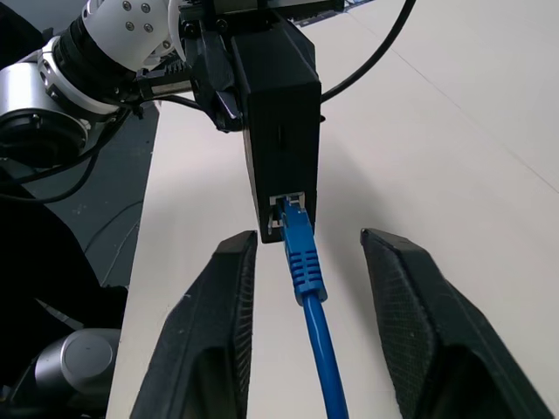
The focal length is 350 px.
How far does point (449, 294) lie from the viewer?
65 mm

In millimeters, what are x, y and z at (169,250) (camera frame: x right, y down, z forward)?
(-106, 42, 348)

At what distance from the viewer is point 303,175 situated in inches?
4.88

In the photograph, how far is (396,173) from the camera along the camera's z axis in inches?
13.05

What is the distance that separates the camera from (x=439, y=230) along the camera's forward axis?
0.278 meters

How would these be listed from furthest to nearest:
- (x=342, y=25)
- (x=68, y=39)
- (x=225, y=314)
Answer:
1. (x=342, y=25)
2. (x=68, y=39)
3. (x=225, y=314)

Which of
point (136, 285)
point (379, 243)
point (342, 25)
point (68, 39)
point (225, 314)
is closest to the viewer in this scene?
point (225, 314)

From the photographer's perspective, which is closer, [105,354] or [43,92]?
[43,92]

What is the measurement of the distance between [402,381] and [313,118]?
7.8cm

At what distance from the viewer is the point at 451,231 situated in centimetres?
27.5

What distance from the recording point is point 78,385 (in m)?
0.373

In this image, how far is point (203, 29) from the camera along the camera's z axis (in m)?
0.129

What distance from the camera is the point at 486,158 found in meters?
0.317

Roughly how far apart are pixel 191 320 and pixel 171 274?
0.279 m

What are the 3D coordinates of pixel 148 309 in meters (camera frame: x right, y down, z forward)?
(-0.114, 0.091, 0.309)

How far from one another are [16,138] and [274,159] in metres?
0.217

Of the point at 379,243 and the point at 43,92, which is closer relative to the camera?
the point at 379,243

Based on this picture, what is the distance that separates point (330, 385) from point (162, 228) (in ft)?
1.055

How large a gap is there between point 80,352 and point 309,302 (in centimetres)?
39.9

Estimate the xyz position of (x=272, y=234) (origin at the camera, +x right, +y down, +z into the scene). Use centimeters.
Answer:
(-0.1, 1.0, 13.9)

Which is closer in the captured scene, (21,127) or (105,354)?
(21,127)

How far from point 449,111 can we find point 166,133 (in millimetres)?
369

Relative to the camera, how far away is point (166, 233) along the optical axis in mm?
365
